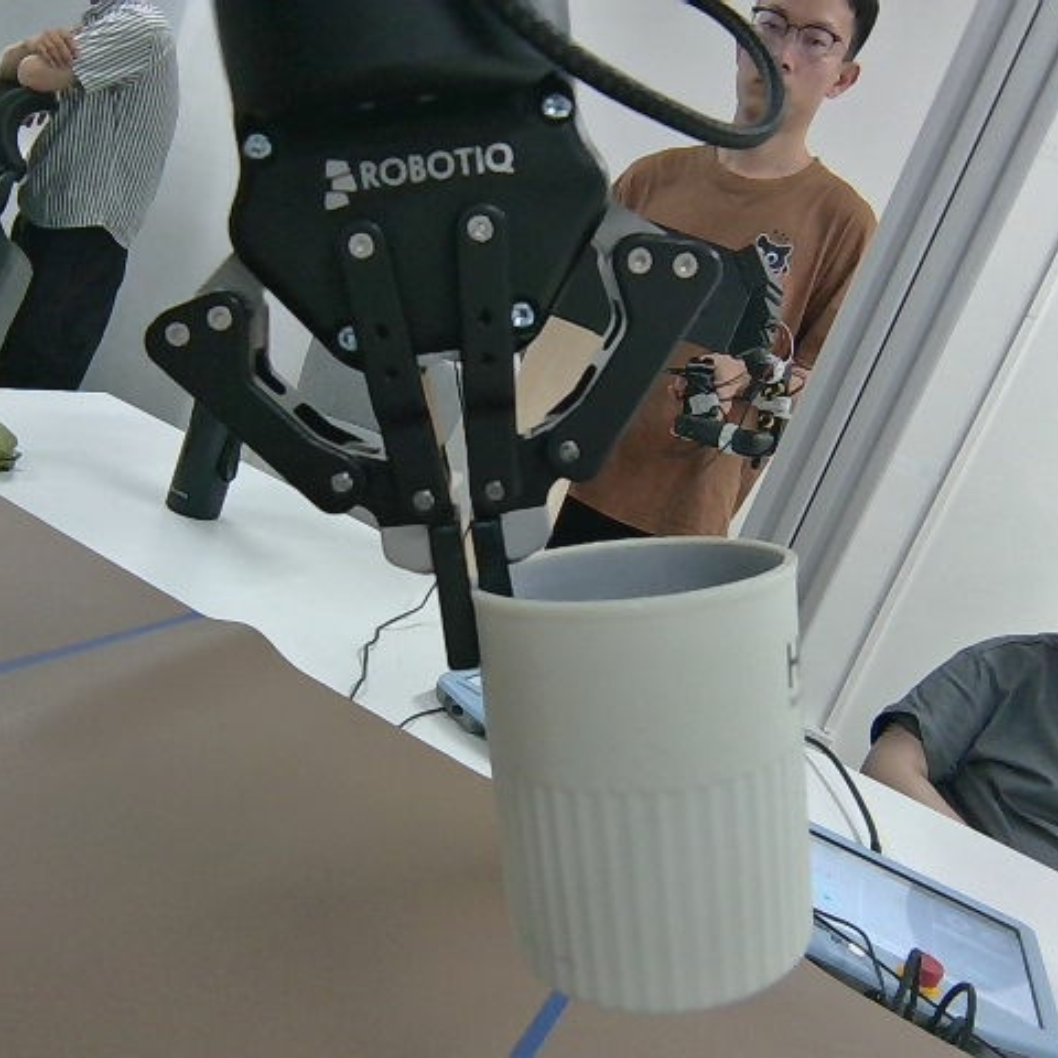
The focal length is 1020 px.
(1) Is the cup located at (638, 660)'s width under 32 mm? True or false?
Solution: false
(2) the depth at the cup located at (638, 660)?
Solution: ~20.7 cm
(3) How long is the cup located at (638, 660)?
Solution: ~11.6 cm
